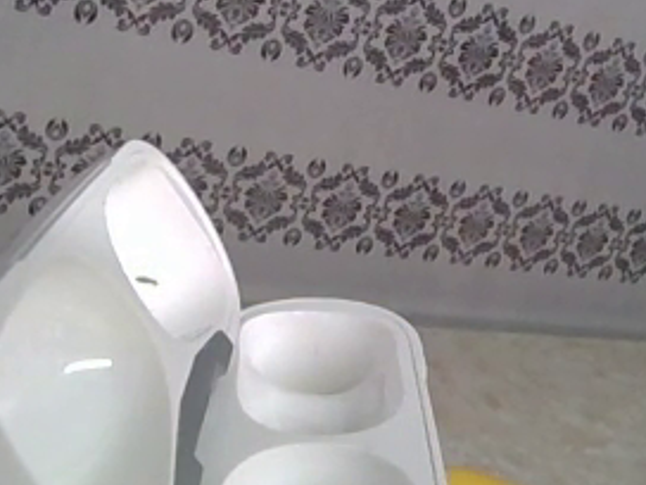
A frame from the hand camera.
**With the surface at (376, 410) as zero, what's the depth of the surface at (131, 91) (millimeters)? Leave out the unit.**
488

**With the surface at (62, 74) as zero, what's the depth of the surface at (587, 357) (millimeters)? Leave out the unit.**
204

**With the surface at (205, 476) as zero, what's the depth of the surface at (241, 326) (millimeters)? Leave out the unit.**
24

**please estimate depth for the surface at (81, 257)
[millimeters] Leave out the unit.**
75

**Estimate, in the real 3D scene, the distance from the surface at (376, 410) to the surface at (205, 476). [millimeters] Leave out the unit.**
19

**So how far is the surface at (131, 91) from the surface at (62, 74) (millimeters)? Leave out the unit.**
44

